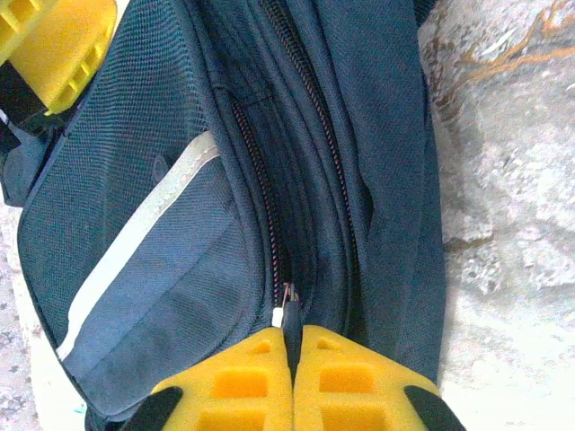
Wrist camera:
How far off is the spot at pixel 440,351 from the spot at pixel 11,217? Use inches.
27.2

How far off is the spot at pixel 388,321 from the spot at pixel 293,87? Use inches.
3.4

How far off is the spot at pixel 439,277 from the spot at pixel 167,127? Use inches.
4.9

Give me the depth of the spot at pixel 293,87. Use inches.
4.7

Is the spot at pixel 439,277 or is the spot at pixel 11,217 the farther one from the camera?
spot at pixel 11,217

